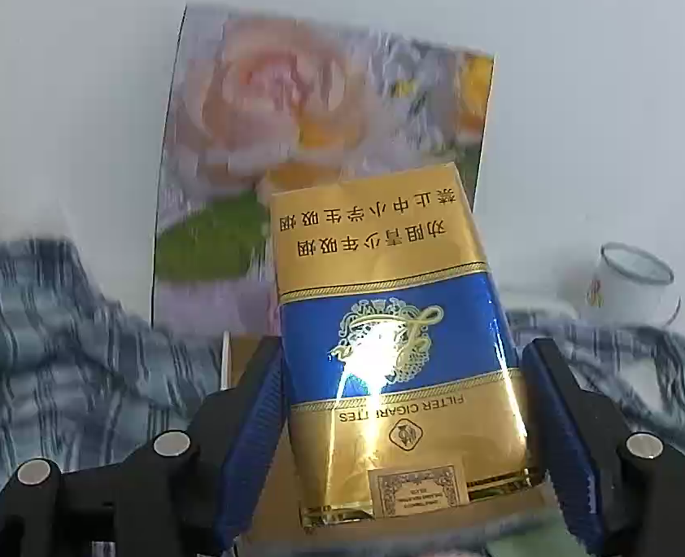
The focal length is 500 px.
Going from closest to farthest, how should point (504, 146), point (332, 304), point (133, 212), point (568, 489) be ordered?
point (568, 489), point (332, 304), point (133, 212), point (504, 146)

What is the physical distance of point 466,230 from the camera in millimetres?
114

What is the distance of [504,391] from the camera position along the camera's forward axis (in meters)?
0.10

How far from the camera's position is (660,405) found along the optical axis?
1.502ft

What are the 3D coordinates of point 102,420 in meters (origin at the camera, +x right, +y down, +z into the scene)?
(-0.177, 0.107, 0.328)

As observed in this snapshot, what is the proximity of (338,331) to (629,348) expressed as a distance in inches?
20.85

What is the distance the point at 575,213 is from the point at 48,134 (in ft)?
2.09

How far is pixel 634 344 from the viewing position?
0.52 m

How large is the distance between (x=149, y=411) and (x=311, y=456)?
0.989ft

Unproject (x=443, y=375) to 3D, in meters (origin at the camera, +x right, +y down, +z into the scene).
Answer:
(0.021, 0.021, 0.103)

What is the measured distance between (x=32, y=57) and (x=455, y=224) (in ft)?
1.53

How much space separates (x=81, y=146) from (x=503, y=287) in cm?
53.9

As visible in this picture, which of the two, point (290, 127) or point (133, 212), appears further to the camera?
point (133, 212)

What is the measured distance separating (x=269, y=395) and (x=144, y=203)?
1.446ft

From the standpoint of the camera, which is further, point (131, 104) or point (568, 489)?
point (131, 104)

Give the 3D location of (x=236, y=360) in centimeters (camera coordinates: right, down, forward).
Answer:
(-8.6, 6.7, 39.7)

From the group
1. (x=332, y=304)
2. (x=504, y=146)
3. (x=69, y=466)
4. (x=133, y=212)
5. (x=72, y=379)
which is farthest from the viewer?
(x=504, y=146)

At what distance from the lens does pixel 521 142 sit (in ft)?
1.78

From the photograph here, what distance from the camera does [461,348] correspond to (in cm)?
10.4

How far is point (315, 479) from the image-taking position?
0.10m

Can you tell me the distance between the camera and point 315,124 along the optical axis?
16.65 inches

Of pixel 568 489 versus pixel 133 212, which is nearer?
pixel 568 489

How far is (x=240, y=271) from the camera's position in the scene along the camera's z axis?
1.454 feet
